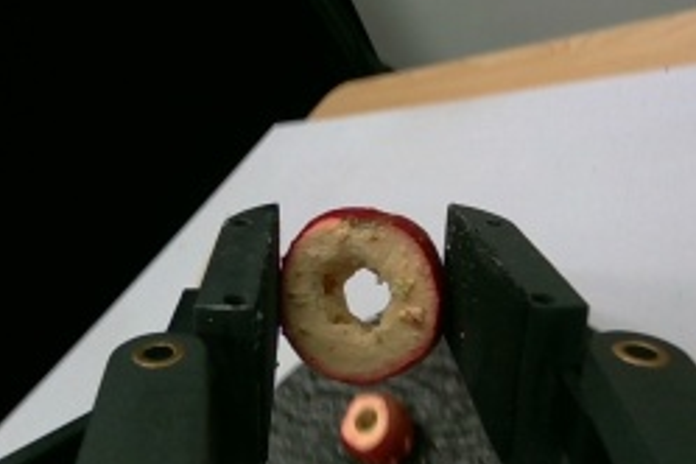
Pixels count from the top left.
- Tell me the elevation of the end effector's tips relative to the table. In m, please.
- The drop is 0.15 m.
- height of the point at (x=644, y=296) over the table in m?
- It's 0.00 m up.
